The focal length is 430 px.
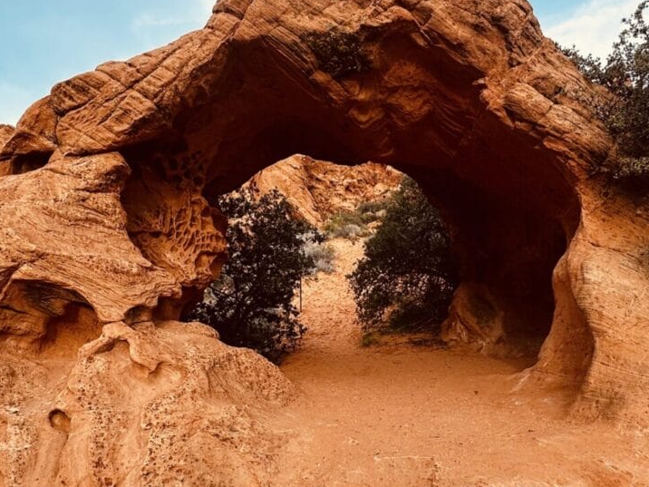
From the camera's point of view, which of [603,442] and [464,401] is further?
[464,401]

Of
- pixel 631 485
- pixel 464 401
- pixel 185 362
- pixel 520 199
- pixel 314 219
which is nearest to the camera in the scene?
pixel 631 485

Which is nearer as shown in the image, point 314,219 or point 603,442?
point 603,442

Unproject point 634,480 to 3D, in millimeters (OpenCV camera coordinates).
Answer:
(2580, 1966, 3443)

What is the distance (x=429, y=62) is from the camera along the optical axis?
6870 millimetres

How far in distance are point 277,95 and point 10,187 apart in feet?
13.5

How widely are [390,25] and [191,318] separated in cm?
764

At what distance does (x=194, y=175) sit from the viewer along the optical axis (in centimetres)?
793

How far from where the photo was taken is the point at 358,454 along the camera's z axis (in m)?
4.11

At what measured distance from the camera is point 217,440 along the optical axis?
400 cm

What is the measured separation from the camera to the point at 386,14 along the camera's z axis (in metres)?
6.50

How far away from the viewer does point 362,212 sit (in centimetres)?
3040

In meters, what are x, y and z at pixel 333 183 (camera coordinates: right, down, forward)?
(0.74, -4.72, 34.50)

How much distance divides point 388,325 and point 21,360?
9.70m

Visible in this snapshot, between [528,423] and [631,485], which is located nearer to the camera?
[631,485]

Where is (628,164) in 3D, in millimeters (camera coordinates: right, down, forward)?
(4027, -1039, 5588)

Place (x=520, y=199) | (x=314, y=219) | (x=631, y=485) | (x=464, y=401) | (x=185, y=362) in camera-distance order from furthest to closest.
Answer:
(x=314, y=219), (x=520, y=199), (x=464, y=401), (x=185, y=362), (x=631, y=485)

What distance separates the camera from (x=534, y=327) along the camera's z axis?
9467mm

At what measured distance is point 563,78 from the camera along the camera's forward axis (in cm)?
631

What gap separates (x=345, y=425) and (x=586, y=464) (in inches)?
97.1

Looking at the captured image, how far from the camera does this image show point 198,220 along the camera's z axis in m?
7.90

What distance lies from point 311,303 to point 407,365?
9073 millimetres

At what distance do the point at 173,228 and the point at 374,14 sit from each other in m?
4.75
